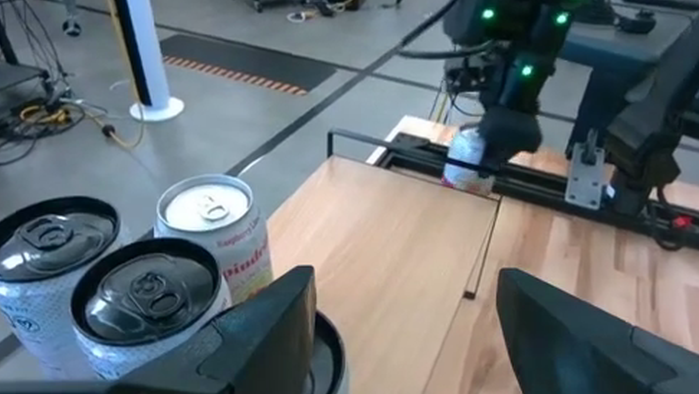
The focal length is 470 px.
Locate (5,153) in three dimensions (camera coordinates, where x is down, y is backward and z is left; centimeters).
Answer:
(-22.1, -240.2, 174.1)

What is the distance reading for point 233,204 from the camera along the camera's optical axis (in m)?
0.27

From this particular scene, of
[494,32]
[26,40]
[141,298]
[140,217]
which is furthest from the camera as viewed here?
[26,40]

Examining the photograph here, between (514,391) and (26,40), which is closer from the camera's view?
(514,391)

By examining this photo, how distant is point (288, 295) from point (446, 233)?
1.216ft

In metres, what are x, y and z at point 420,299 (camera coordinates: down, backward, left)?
(0.084, -0.377, -0.059)

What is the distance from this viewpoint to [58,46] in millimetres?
3546

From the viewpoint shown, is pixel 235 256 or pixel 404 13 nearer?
pixel 235 256

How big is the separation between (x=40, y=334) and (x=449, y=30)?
1.443 feet

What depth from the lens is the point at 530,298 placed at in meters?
0.09

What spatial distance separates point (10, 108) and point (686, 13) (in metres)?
3.16

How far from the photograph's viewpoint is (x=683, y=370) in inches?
2.32

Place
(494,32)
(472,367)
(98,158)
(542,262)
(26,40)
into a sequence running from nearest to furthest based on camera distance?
(494,32), (472,367), (542,262), (98,158), (26,40)

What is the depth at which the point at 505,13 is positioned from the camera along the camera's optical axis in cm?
44.5

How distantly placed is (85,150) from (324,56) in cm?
175.5

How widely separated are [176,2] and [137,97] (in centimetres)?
221.1

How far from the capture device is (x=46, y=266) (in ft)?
0.62

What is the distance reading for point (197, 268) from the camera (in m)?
0.19

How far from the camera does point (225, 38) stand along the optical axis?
372.4cm

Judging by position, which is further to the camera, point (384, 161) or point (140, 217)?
point (140, 217)

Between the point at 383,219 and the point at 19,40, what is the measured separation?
3945 mm

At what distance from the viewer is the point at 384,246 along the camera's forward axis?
42.8cm

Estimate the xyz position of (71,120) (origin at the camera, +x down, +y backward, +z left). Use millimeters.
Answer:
(-435, -2691, 1576)
